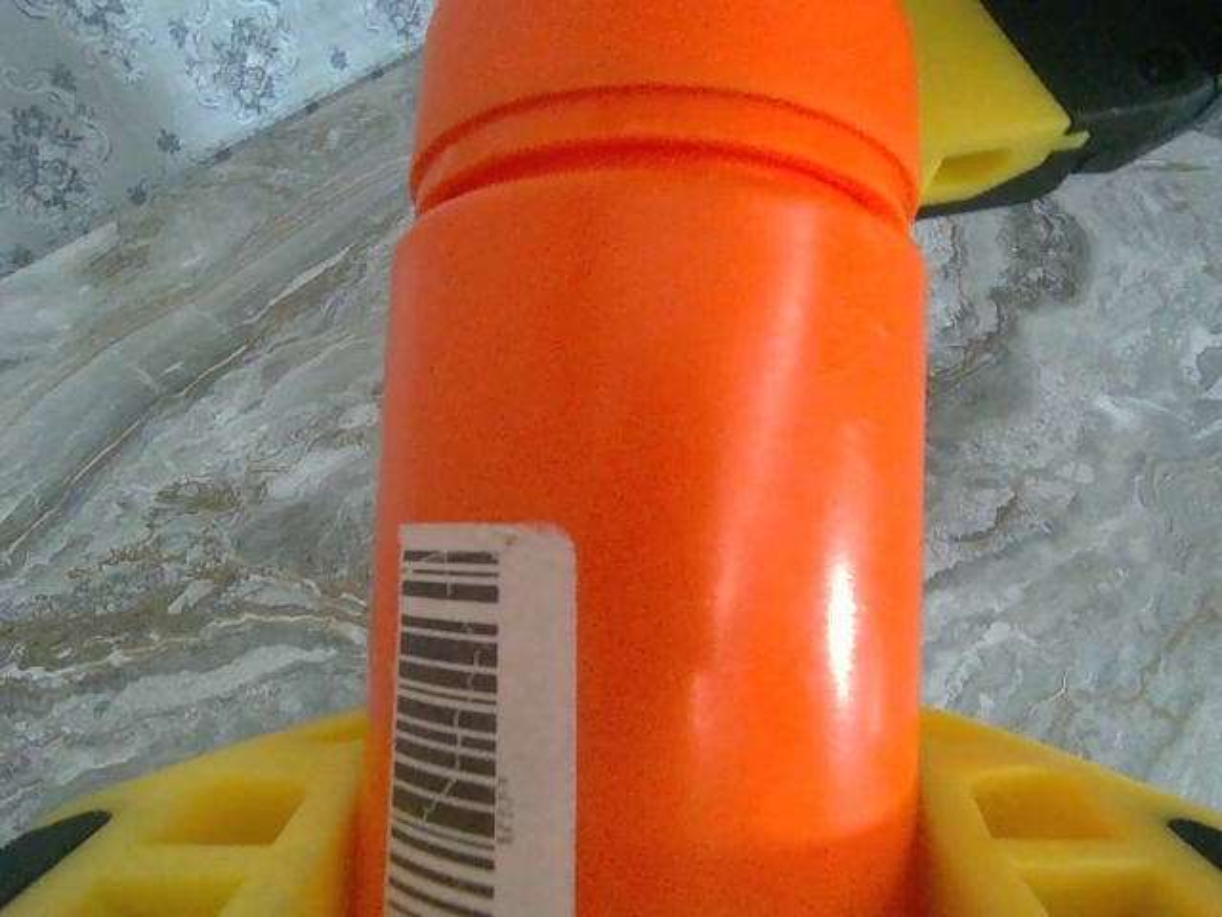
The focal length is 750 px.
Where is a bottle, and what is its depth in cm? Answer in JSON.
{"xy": [650, 478], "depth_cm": 5.5}
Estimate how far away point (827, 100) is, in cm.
5.8
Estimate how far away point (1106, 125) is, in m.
0.10
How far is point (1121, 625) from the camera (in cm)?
27.8
